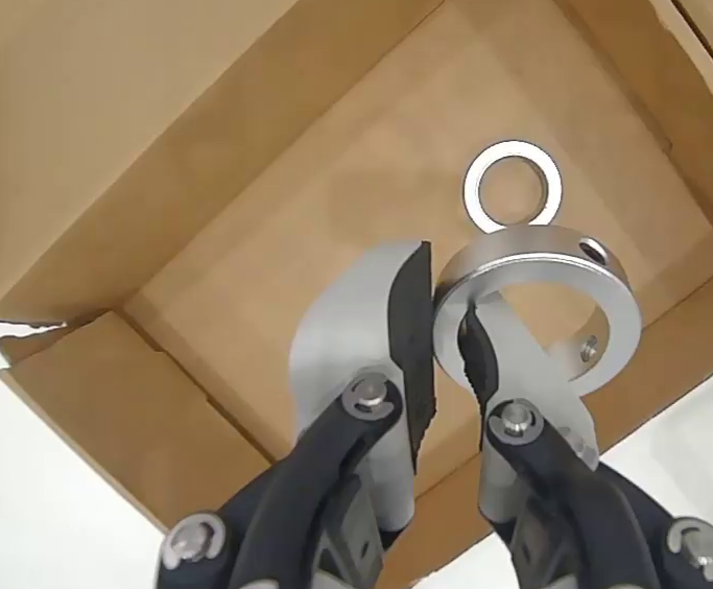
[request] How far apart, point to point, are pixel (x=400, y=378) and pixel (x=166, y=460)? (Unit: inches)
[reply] About 8.7 inches.
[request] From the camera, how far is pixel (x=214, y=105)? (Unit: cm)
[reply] Roughly 22.1 centimeters from the viewpoint.
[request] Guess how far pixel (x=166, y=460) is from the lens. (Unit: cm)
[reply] Roughly 27.5 centimeters from the viewpoint.
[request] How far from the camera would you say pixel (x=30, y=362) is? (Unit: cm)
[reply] Maybe 26.3 centimeters.
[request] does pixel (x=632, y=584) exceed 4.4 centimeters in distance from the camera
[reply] Yep.
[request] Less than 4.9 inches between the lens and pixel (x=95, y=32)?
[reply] Nope.
